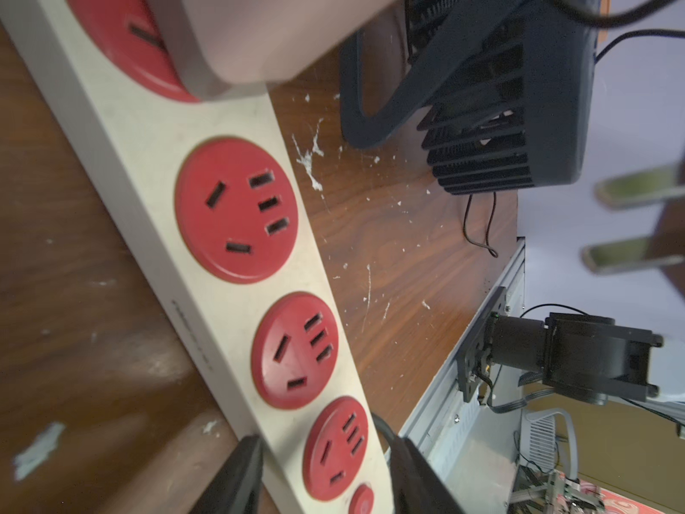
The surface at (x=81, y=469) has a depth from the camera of 8cm.
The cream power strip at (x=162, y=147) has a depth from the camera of 7cm.
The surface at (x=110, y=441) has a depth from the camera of 8cm.
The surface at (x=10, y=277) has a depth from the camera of 7cm.
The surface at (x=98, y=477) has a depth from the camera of 8cm.
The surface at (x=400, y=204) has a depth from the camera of 22cm.
